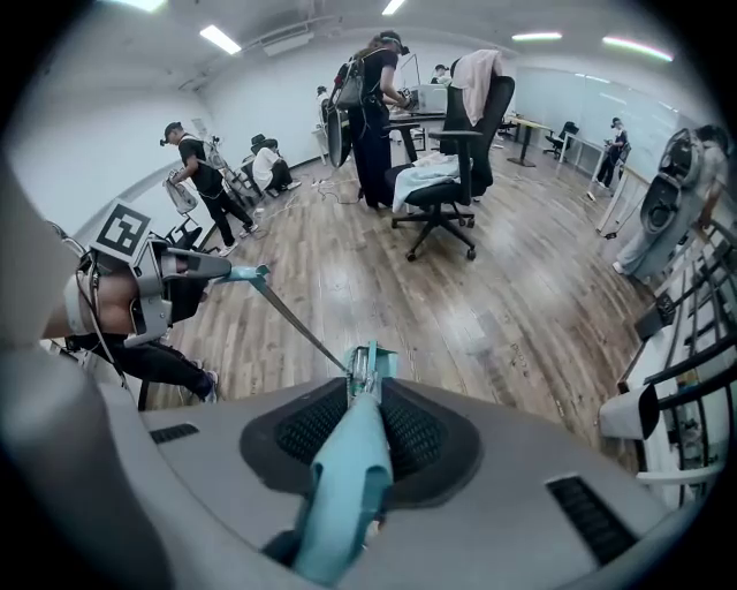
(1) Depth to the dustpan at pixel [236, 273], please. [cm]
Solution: 24.2 cm
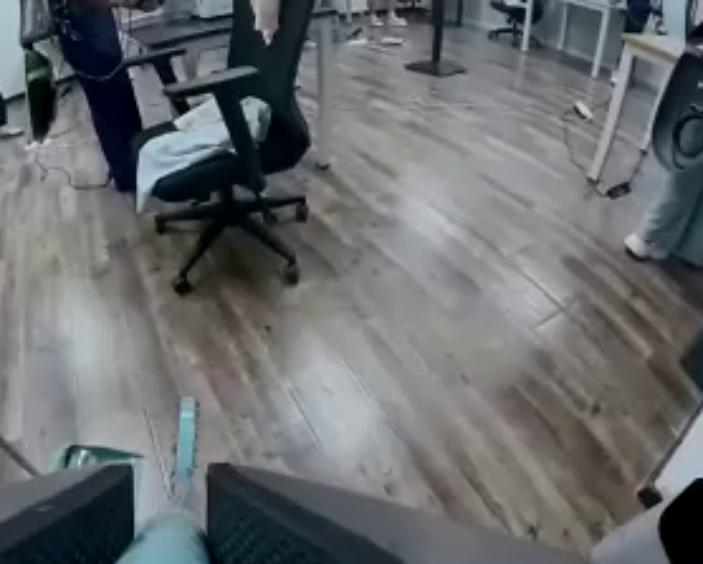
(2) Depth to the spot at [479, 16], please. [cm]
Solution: 518.9 cm
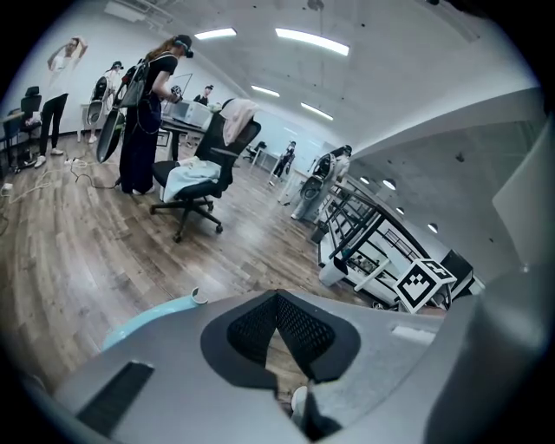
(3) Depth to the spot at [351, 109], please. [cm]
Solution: 330.5 cm
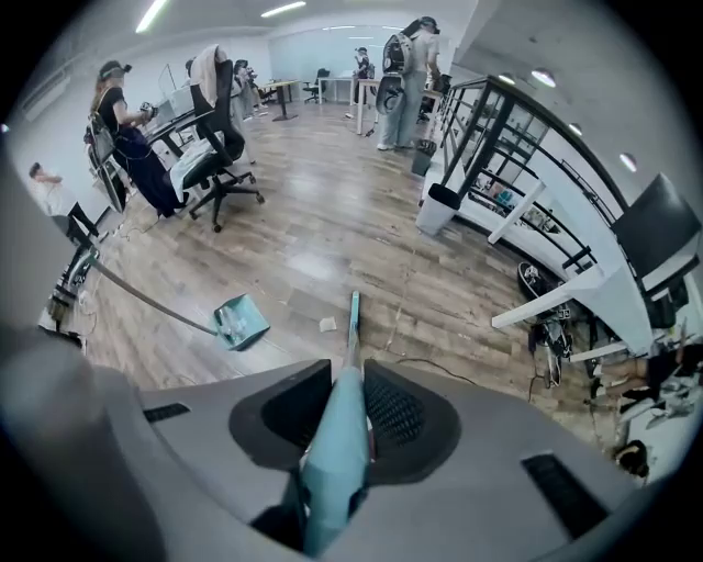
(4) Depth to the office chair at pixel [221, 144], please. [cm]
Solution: 65.4 cm
